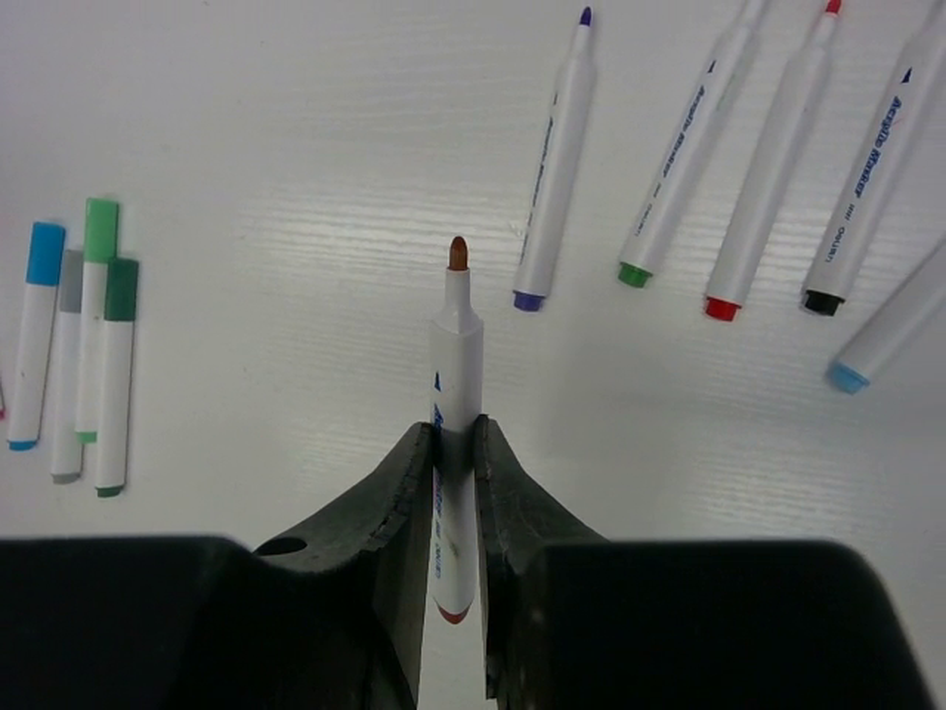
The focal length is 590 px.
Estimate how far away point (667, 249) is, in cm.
21.7
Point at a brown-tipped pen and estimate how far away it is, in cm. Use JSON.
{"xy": [458, 262], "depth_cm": 12.4}
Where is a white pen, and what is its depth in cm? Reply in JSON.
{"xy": [701, 124], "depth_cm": 20.5}
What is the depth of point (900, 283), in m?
0.200
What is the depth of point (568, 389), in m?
0.234
